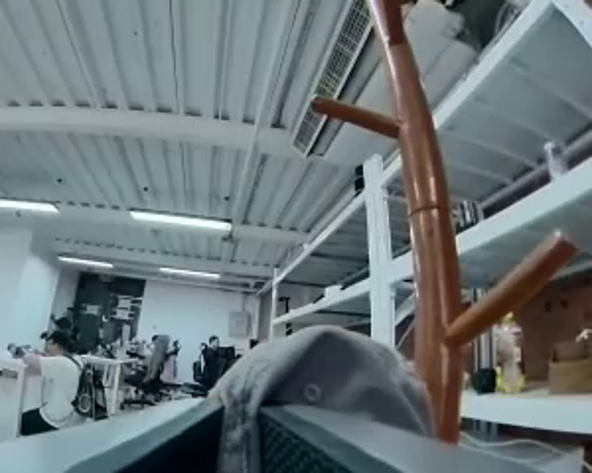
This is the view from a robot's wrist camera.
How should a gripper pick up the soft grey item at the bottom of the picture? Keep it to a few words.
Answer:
Gently pinch a fold of fabric
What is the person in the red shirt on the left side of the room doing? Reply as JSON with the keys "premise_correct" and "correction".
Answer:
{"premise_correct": false, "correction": "The person on the left is wearing a white shirt, not a red one."}
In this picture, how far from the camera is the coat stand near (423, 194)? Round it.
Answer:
0.2 meters
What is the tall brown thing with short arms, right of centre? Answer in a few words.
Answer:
A wooden coat stand
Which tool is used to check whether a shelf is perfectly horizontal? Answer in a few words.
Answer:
A spirit level
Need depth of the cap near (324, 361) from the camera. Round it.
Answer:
0.1 meters
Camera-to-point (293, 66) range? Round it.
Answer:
1.9 meters
